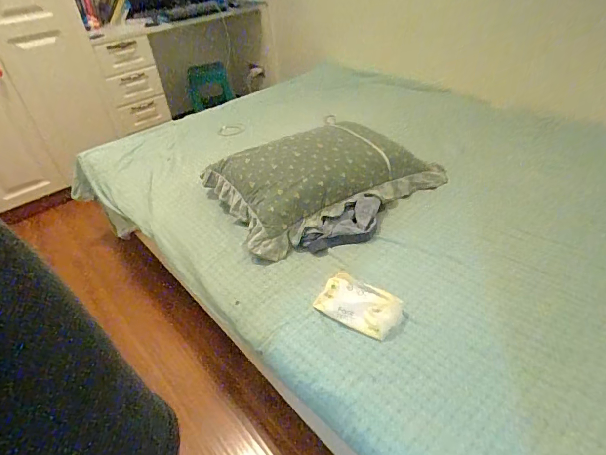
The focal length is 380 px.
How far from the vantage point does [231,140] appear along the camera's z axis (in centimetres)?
176.1

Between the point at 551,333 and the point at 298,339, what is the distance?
0.518m

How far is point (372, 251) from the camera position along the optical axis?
1017 mm

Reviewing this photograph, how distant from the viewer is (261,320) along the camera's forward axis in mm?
871

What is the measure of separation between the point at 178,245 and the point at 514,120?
1391mm

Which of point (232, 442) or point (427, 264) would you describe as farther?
point (232, 442)

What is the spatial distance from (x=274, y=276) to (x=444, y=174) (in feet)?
2.286

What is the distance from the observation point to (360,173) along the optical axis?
3.792ft

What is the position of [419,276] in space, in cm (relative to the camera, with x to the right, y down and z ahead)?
(28.7, 12.1, 93.9)

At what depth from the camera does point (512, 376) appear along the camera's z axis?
0.714m

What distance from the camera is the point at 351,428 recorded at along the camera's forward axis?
65.5 cm

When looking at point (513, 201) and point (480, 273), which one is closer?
point (480, 273)

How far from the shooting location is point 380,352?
761 mm

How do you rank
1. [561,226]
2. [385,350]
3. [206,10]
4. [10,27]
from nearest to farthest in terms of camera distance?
[385,350]
[561,226]
[10,27]
[206,10]

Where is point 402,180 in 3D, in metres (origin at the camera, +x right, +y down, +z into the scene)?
(0.322, -0.153, 1.239)

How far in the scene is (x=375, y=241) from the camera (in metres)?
1.042

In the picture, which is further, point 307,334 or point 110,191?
point 110,191

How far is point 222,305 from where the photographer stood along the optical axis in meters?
0.945

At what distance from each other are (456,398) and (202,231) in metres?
0.842

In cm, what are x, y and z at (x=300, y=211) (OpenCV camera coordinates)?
(-0.8, -4.3, 105.5)

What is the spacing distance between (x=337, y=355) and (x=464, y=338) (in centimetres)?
26.6

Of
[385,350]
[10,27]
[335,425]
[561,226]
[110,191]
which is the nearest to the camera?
[335,425]

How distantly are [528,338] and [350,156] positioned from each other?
2.194ft
